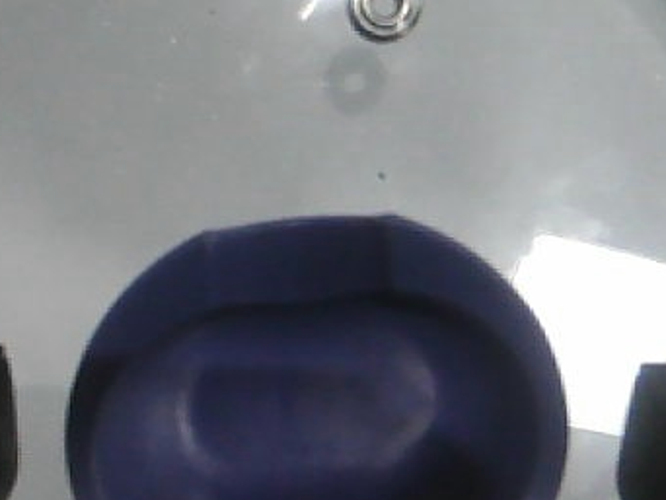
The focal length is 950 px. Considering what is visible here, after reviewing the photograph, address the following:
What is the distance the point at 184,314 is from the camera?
0.114 meters

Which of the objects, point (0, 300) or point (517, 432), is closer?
point (517, 432)

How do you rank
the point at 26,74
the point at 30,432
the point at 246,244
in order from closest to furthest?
the point at 246,244, the point at 26,74, the point at 30,432

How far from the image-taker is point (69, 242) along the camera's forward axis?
0.170 meters

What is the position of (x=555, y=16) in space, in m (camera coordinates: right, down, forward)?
(0.038, -0.040, 0.162)

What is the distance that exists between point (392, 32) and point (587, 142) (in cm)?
4.1

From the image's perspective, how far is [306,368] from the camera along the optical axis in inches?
4.86

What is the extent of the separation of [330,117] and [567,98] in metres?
0.042

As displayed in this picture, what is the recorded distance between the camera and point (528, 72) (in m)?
0.165

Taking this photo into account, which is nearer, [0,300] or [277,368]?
[277,368]

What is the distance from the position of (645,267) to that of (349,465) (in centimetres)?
7.8

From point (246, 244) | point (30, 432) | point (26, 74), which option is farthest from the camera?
point (30, 432)

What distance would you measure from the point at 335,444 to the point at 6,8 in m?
0.090

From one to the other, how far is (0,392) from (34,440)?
88 mm

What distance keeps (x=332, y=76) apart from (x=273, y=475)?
0.070 m

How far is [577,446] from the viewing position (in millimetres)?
189

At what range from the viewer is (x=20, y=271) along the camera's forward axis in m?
0.171

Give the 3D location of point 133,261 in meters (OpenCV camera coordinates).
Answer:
(-0.036, 0.002, 0.172)

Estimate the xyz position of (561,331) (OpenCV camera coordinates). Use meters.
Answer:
(0.043, 0.015, 0.180)

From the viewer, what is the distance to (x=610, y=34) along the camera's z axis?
0.163m

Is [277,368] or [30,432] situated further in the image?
[30,432]

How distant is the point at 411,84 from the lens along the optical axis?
0.539 ft

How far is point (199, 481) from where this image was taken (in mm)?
126
